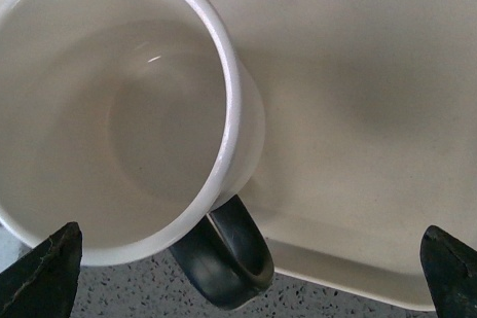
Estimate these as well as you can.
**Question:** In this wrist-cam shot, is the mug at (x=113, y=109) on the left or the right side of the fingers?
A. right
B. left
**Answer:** B.

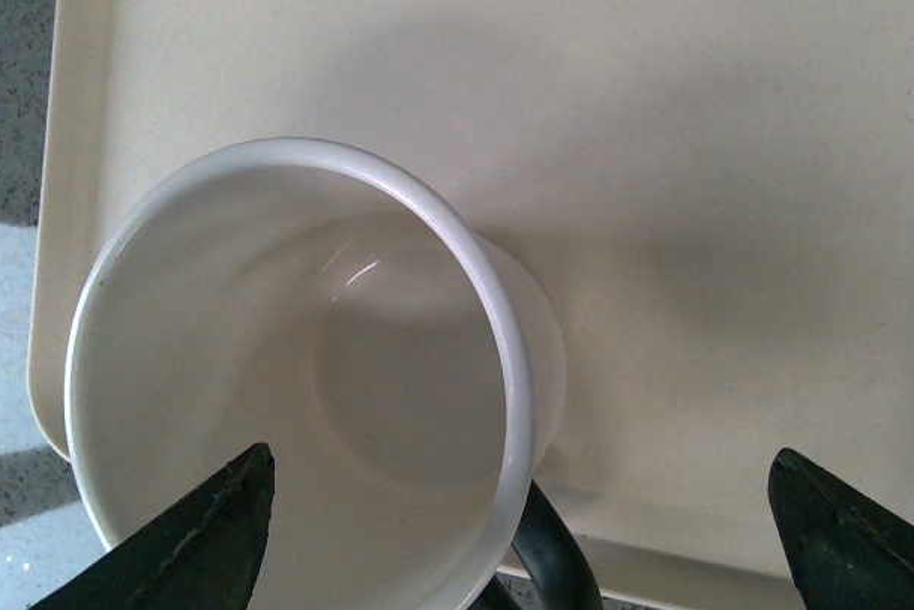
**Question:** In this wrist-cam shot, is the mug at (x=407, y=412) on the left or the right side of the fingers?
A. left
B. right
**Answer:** A.

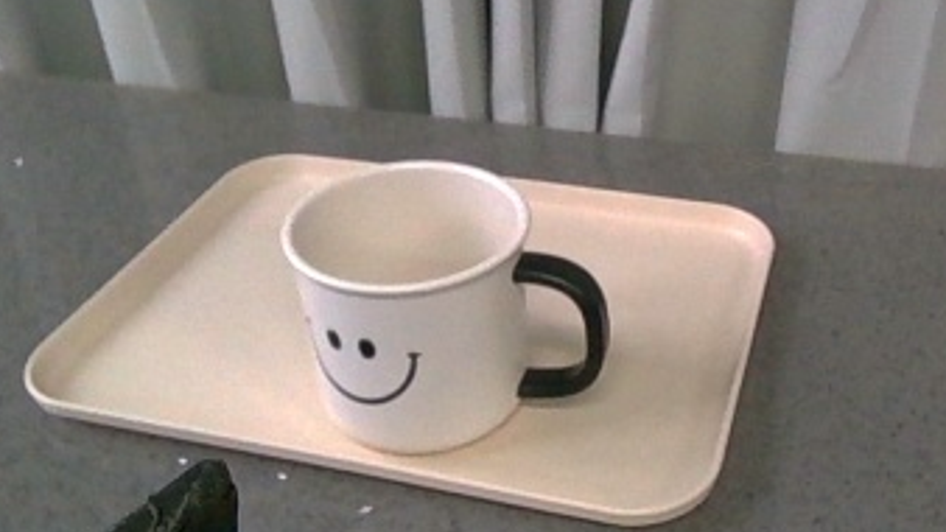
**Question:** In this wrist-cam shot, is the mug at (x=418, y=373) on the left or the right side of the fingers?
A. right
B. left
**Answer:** B.

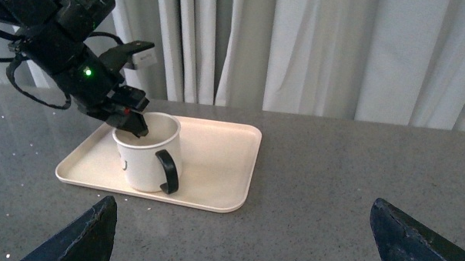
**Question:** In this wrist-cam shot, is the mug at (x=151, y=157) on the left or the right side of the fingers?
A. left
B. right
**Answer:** A.

